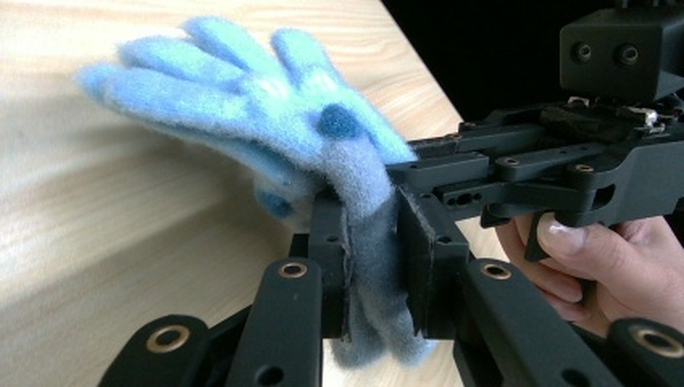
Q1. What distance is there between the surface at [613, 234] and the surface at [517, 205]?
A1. roughly 5.2 centimeters

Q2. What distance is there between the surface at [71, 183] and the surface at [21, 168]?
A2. roughly 1.2 centimeters

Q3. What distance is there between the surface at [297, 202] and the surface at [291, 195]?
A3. roughly 0.3 centimeters

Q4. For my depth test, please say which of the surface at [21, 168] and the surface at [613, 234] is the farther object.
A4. the surface at [613, 234]

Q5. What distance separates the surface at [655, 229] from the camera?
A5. roughly 16.8 centimeters

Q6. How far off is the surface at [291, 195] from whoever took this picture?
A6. roughly 10.2 centimeters

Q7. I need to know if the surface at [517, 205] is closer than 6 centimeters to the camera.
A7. no

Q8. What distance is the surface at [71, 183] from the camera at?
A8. roughly 10.9 centimeters

